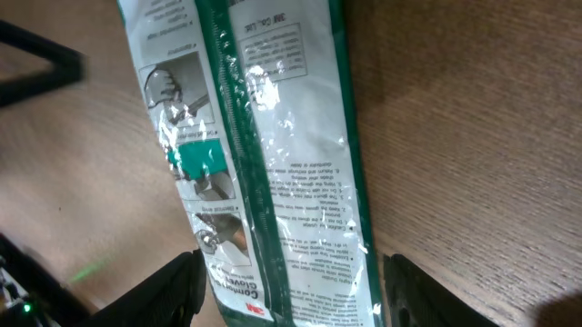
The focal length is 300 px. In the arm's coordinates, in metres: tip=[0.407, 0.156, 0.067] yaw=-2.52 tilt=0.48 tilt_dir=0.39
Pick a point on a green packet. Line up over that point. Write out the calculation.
Green packet: at (241, 64)
Where the gripper would land: (346, 196)
Offset right in the image ≈ -0.054 m
Offset up in the image ≈ 0.063 m
Image right, in the arm's axes = (cos(yaw), sin(yaw)) = (cos(-2.52), sin(-2.52)) = (-0.813, -0.582)
Image up, in the arm's axes = (-sin(yaw), cos(yaw)) = (0.582, -0.813)
Move = offset right * image right + offset up * image up = -0.054 * (-0.813, -0.582) + 0.063 * (0.582, -0.813) = (0.081, -0.020) m
Target = tip + move = (0.407, 0.156) + (0.081, -0.020) = (0.488, 0.136) m
Distance to move = sqrt(0.081^2 + (-0.020)^2) = 0.083 m
Already lined up (within 0.02 m)? 0.083 >= 0.02, so no
